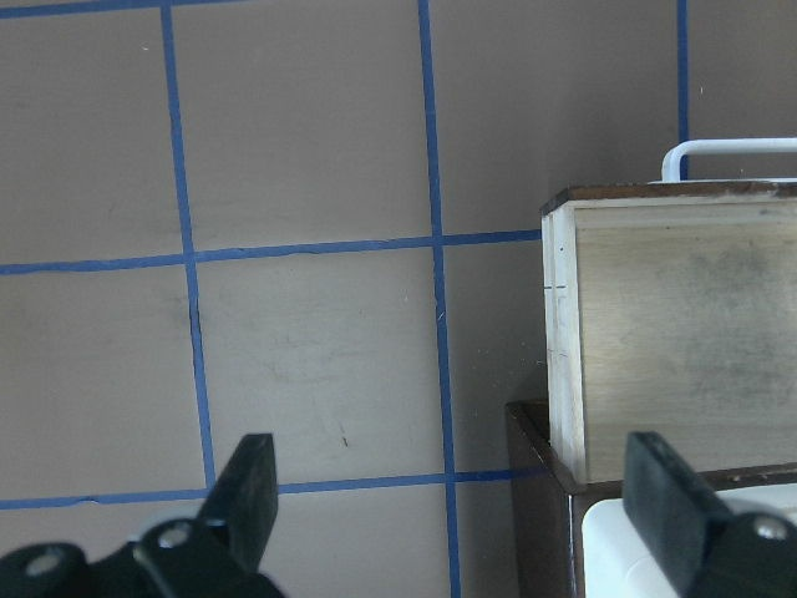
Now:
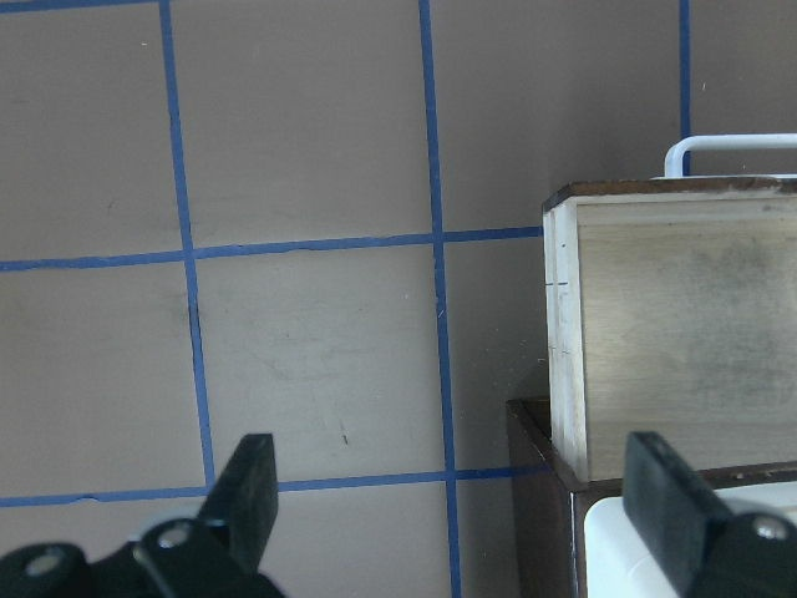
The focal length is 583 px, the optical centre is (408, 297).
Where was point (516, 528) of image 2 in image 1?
[515, 531]
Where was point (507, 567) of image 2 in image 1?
[506, 569]
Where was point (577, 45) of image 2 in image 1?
[575, 50]
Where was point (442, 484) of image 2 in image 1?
[442, 486]
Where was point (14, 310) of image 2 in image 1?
[15, 313]
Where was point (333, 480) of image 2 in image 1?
[332, 482]
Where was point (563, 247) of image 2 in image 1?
[561, 250]
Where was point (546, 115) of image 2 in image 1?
[544, 119]
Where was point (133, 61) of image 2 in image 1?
[135, 66]
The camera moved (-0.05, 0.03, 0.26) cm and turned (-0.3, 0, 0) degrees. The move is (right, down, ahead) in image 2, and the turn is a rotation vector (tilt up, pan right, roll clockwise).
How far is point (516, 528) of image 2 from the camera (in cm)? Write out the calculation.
In image 1: (515, 531)
Lens distortion: small
Corrected for the turn = (515, 531) rotated by (0.3, 0, 0) degrees = (515, 527)
Disparity in x = 515 - 516 = -1 px, too small to triangulate
Depth ≈ 57.7 cm
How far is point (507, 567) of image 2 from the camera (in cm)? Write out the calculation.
In image 1: (506, 569)
Lens distortion: small
Corrected for the turn = (506, 569) rotated by (0.3, 0, 0) degrees = (506, 565)
Disparity in y = 565 - 567 = -2 px, too small to triangulate
Depth ≈ 59.0 cm
